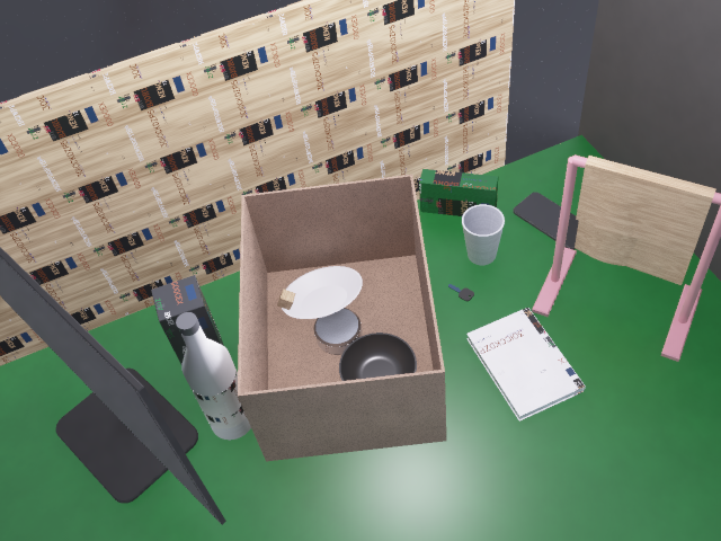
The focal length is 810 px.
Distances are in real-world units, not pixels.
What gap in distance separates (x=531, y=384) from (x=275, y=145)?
2.724 feet

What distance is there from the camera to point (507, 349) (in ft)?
4.59

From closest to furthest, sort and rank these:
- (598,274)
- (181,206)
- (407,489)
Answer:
(407,489)
(598,274)
(181,206)

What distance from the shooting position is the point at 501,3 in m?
1.81

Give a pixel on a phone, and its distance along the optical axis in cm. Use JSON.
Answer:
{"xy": [545, 218], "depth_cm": 158.5}

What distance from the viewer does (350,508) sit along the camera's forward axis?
4.158 ft

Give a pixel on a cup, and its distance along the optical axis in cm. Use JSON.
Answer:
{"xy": [482, 224], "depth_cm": 153.2}

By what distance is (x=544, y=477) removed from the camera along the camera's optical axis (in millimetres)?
1269

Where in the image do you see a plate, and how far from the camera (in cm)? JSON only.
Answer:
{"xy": [323, 292], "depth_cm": 150.5}

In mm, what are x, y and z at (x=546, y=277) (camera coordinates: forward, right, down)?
(1493, 346, 14)

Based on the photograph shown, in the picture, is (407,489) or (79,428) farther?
(79,428)

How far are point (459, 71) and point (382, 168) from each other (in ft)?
1.00

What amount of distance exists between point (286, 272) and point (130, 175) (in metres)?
0.43

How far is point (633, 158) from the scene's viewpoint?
5.173ft

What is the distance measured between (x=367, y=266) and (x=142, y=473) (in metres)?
0.56

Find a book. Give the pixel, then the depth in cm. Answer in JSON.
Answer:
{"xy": [525, 363], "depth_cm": 137.8}

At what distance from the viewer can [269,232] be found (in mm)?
1483

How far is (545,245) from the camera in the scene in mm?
1554

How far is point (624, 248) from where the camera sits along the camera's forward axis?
4.467ft

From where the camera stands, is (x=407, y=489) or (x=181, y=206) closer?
(x=407, y=489)

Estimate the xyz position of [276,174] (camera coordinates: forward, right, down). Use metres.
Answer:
(1.898, -0.198, -0.227)
